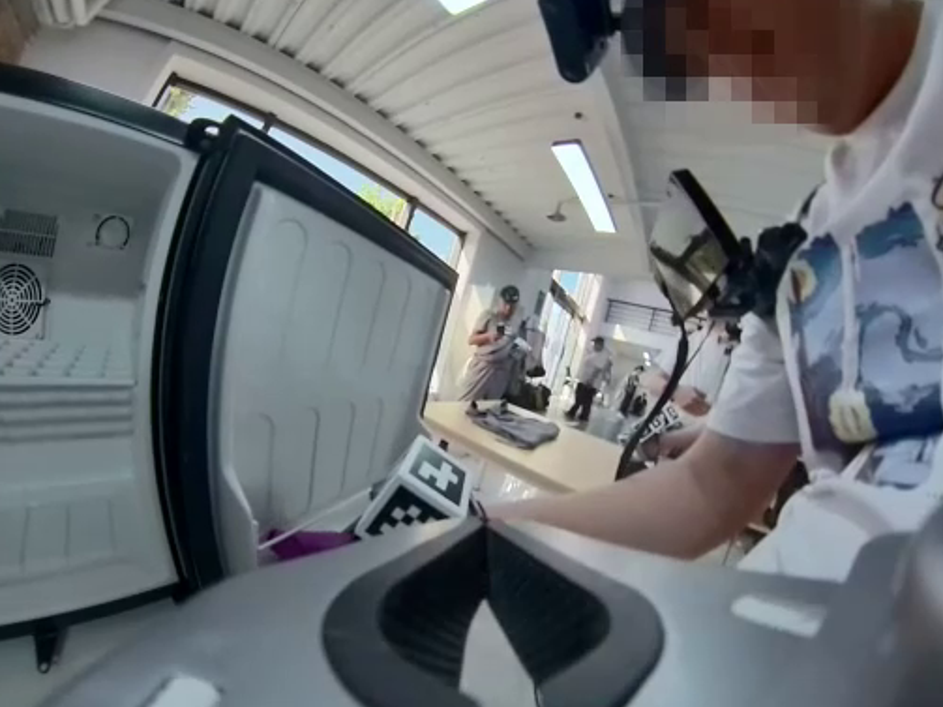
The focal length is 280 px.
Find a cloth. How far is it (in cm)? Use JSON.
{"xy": [522, 432], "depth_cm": 113.9}
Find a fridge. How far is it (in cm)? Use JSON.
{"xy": [242, 385], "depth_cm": 17.1}
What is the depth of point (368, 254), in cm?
25.1
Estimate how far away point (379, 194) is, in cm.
246.6
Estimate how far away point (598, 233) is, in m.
2.98
